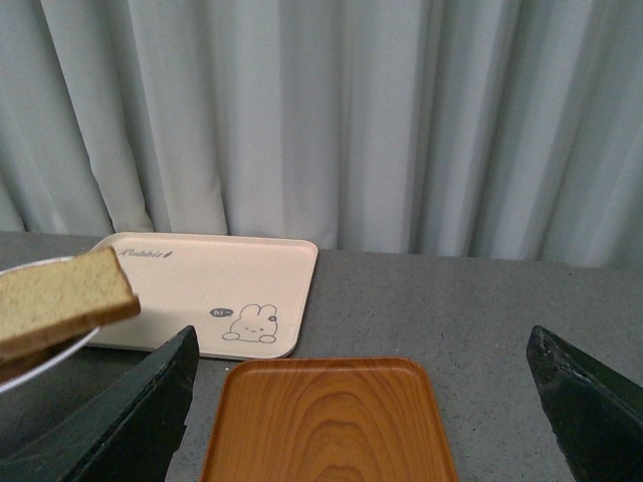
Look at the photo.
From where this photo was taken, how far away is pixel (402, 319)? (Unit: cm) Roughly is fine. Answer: I'd say 54 cm.
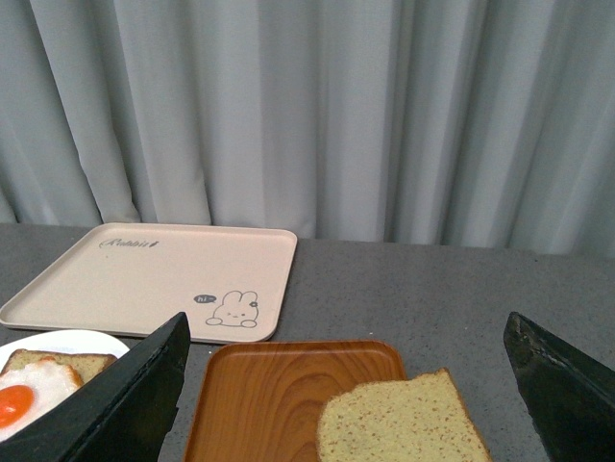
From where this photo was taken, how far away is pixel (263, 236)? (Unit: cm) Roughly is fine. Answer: I'd say 70 cm.
